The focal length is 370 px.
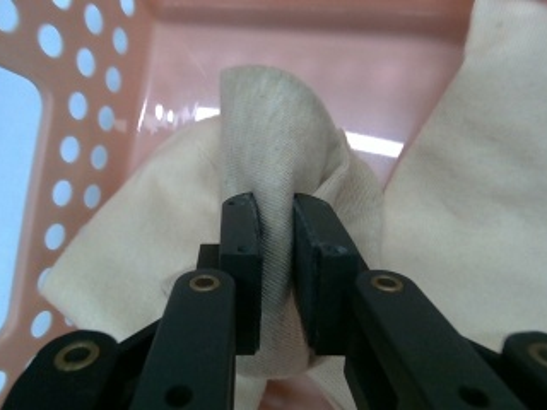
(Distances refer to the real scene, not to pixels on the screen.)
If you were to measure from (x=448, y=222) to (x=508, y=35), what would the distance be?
2.32 inches

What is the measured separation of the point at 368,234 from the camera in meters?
0.115

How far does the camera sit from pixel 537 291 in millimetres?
127

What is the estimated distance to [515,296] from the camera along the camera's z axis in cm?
12.9

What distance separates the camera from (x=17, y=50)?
0.318 feet

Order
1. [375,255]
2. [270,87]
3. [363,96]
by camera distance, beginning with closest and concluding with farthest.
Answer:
[270,87] → [375,255] → [363,96]

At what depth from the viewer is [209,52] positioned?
6.01 inches

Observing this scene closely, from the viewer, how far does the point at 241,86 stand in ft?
0.314

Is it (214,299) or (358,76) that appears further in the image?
(358,76)

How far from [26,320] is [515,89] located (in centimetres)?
16.4

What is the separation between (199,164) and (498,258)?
104 mm

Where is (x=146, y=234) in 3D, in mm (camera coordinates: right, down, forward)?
(-37, 9, 105)

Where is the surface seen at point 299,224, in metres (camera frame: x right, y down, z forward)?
(0.006, 0.005, 0.089)

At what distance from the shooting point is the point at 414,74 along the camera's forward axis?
5.57 inches

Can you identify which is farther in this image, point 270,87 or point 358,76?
point 358,76

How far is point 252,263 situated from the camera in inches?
2.92

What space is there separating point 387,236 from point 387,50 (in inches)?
2.75

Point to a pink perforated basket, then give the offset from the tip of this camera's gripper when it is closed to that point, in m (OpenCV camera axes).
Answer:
[94, 128], offset (-0.065, -0.036, 0.017)
